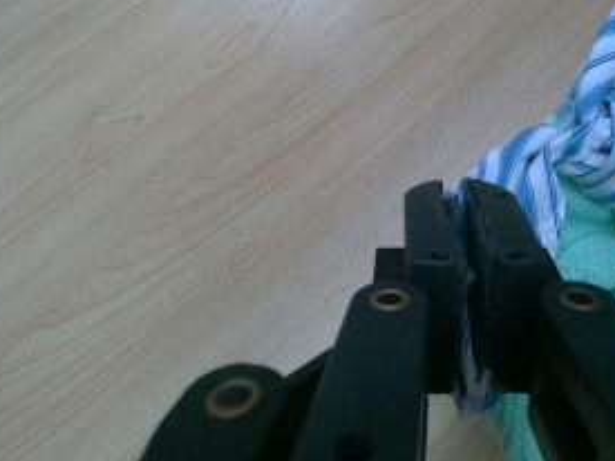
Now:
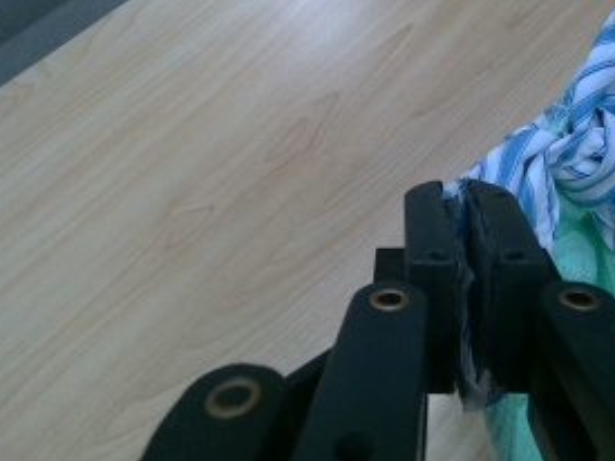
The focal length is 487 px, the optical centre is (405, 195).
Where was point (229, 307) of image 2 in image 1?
[153, 226]
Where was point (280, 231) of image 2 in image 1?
[219, 143]
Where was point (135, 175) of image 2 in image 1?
[53, 81]
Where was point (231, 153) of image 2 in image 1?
[167, 58]
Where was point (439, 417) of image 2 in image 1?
hidden
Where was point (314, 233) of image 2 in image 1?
[258, 146]
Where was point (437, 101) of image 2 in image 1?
[407, 6]
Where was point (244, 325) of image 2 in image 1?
[171, 246]
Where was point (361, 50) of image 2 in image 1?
out of view
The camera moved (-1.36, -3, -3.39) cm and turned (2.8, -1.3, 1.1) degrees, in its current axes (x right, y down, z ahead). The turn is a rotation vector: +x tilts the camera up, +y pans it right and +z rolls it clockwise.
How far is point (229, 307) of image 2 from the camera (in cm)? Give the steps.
Match in image 1: (153, 226)
Lens distortion: small
Without the rotation = (153, 226) rotated by (-2.8, 1.3, -1.1) degrees = (167, 254)
Shift in x = 167 - 229 = -62 px
Pixels from centre = 167 - 405 = -238 px
Depth = (focal length × move right - pixels from centre × move ahead) / shift = (487 × (-1.36) - (-238) × (-3.39)) / (-62) = (-662.32 - 806.82) / (-62) = -1469.14 / (-62) = 23.7 cm
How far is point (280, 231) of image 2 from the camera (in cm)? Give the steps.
Match in image 1: (219, 143)
Lens distortion: small
Without the rotation = (219, 143) rotated by (-2.8, 1.3, -1.1) degrees = (232, 171)
Shift in y = 171 - 231 = -60 px
Pixels from centre = 171 - 195 = -24 px
Depth = (focal length × move down - pixels from centre × move ahead) / shift = (487 × (-3) - (-24) × (-3.39)) / (-60) = (-1461 - 81.36) / (-60) = -1542.36 / (-60) = 25.7 cm
